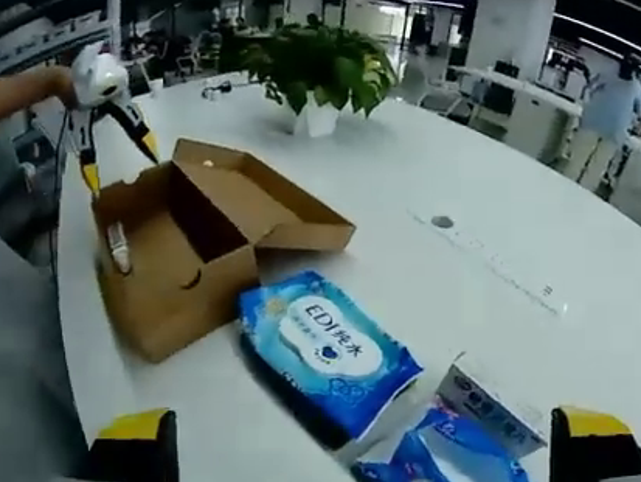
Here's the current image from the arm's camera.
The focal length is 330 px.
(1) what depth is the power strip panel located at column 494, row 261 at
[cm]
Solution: It's roughly 45.1 cm from the lens.
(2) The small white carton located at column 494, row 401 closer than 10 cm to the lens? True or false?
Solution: false
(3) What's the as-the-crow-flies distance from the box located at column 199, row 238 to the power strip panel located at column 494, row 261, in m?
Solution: My estimate is 0.450 m.
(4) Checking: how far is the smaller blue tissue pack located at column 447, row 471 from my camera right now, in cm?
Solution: 17.8 cm.
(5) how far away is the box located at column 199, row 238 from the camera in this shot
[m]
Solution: 0.473 m from the camera.
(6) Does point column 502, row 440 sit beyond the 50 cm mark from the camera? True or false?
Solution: false
